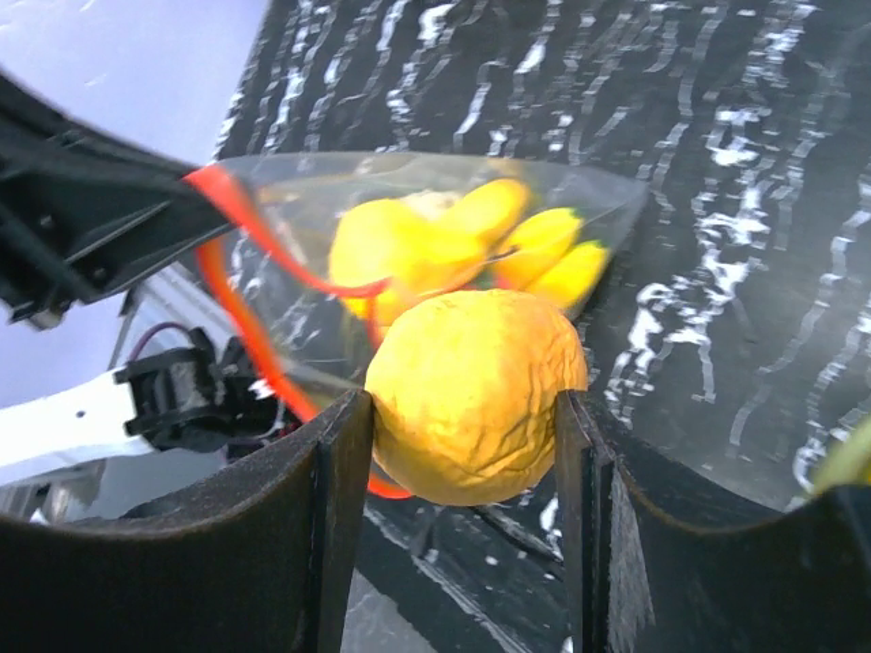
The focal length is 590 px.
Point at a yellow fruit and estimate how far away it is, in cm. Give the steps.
Location: (475, 363)
Endpoints: (471, 291), (481, 504)
Size in pixels = √((481 − 471)² + (504 − 291)²) = 213 px
Actual size ≈ 5.4 cm
Depth = focal length × actual size / size in pixels = 590 × 5.4 / 213 = 15.0 cm
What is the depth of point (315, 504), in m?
0.10
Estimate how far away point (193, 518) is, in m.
0.07
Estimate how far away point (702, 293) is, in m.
0.41
